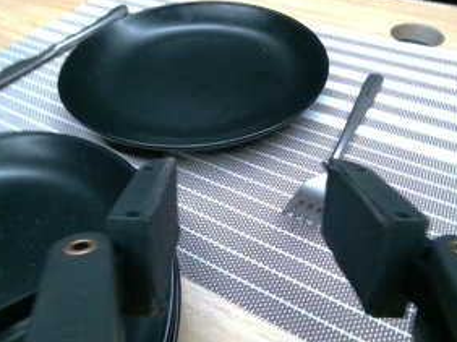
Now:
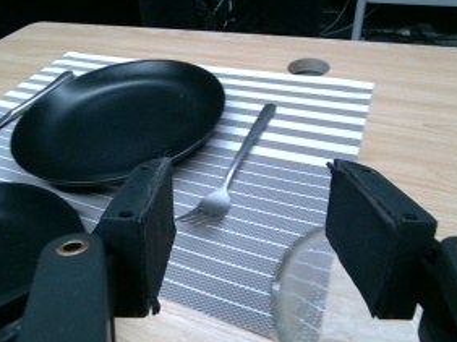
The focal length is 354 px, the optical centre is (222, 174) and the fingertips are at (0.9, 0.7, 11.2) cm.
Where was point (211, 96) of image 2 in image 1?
[304, 56]
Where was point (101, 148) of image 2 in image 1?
[167, 103]
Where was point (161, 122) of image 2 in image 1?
[241, 80]
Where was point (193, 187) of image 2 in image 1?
[288, 169]
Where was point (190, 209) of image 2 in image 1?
[287, 198]
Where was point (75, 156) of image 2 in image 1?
[134, 109]
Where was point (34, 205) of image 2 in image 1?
[88, 166]
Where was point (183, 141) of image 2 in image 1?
[271, 108]
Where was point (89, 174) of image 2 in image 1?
[154, 135]
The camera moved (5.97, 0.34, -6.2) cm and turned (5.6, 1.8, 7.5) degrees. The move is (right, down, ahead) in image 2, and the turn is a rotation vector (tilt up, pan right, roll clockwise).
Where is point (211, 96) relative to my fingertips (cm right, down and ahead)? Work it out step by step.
Match in image 1: (304, 56)
Lens distortion: small
Corrected for the turn = (304, 56) rotated by (-5.6, -1.8, -7.5) degrees = (277, 85)
Disparity in x = 277 - 211 = 66 px
Pixels from centre = 277 - 222 = 55 px
Depth = (focal length * move right - pixels from centre * move ahead) / disparity = (354 * 5.97 - 55 * (-6.2)) / 66 = (2113.38 - (-341)) / 66 = 2454.38 / 66 = 37.2 cm
Right of the camera = (x - centre x) * depth / focal length = (211 - 222) * 37.2 / 354 = -1.2 cm
Down from the camera = (y - centre y) * depth / focal length = (96 - 174) * 37.2 / 354 = -8.2 cm
Offset = (right, down, depth) - fingertips = (-1.2, -8.2, 37.2) - (0.9, 0.7, 11.2) = (-2.1, -8.9, 26.0) cm
Is that point where the fingertips would close? no
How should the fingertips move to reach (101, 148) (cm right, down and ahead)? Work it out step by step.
Match in image 1: (167, 103)
Lens distortion: small
Corrected for the turn = (167, 103) rotated by (-5.6, -1.8, -7.5) degrees = (150, 146)
Disparity in x = 150 - 101 = 49 px
Pixels from centre = 150 - 222 = -72 px
Depth = (focal length * move right - pixels from centre * move ahead) / disparity = (354 * 5.97 - (-72) * (-6.2)) / 49 = (2113.38 - 446.4) / 49 = 1666.98 / 49 = 34.0 cm
Right of the camera ~ -11.7 cm
Down from the camera ~ -2.6 cm
Offset = (right, down, depth) - fingertips = (-11.7, -2.6, 34.0) - (0.9, 0.7, 11.2) = (-12.6, -3.3, 22.8) cm
Is that point where the fingertips would close? no
